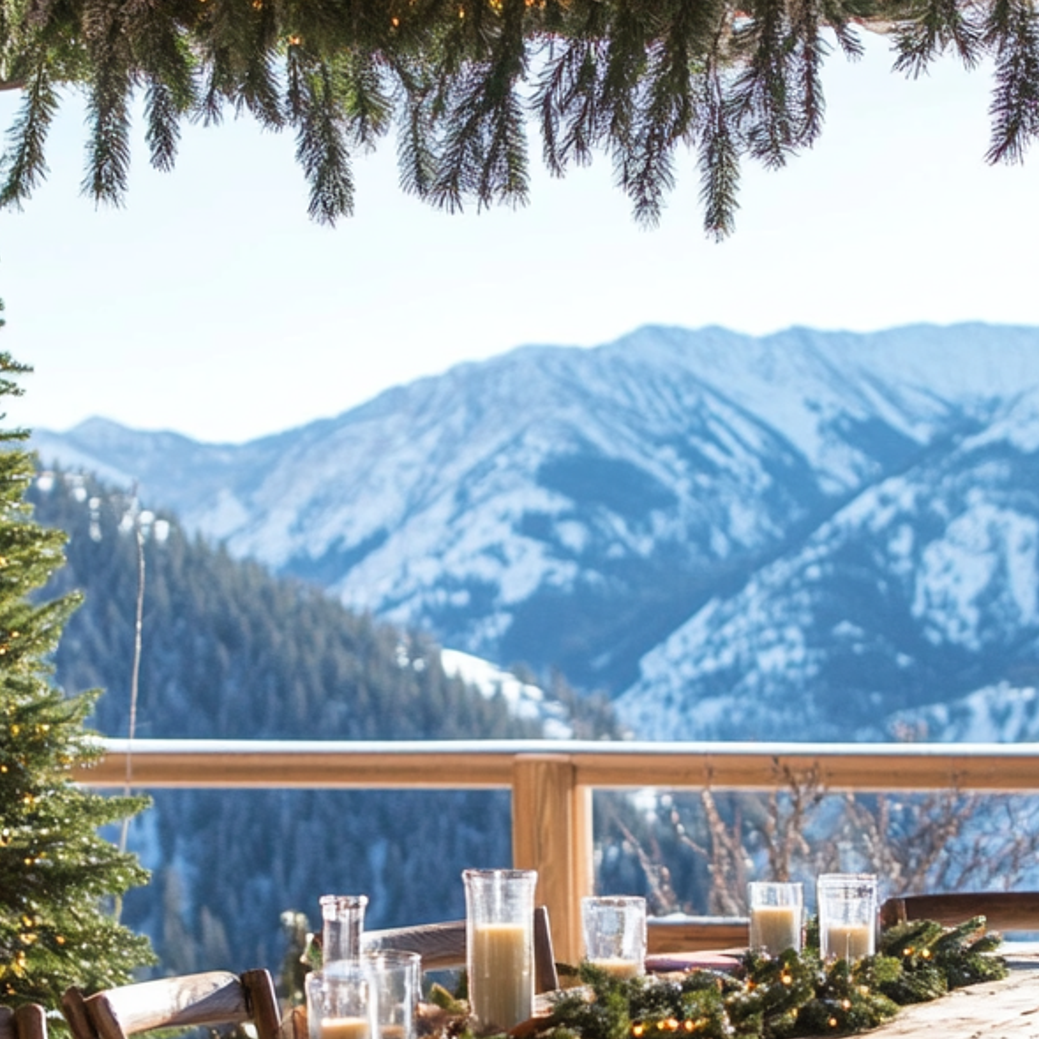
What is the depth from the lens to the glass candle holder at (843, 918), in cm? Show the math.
Edges: (848, 873), (848, 960)
Actual size across the view ≈ 10.7 cm
Size in the image = 960 - 873 = 87 px
Focal length ≈ 2380 px
Depth = focal length · actual size / size in the image = 2380 · 10.7 / 87 = 292.7 cm
